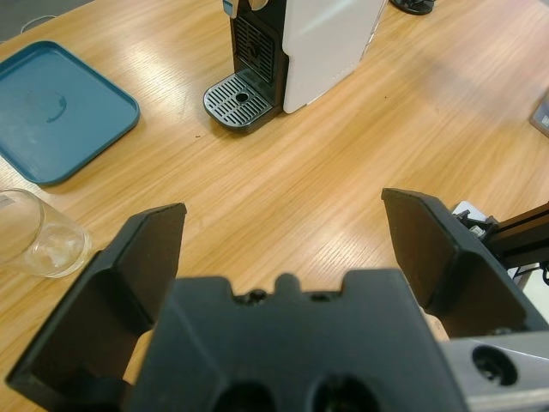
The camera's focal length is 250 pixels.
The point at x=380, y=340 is 26 cm above the table.
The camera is 31 cm above the table.
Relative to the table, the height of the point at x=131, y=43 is 0 cm.
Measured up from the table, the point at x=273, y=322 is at 26 cm.
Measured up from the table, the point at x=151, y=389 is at 26 cm.
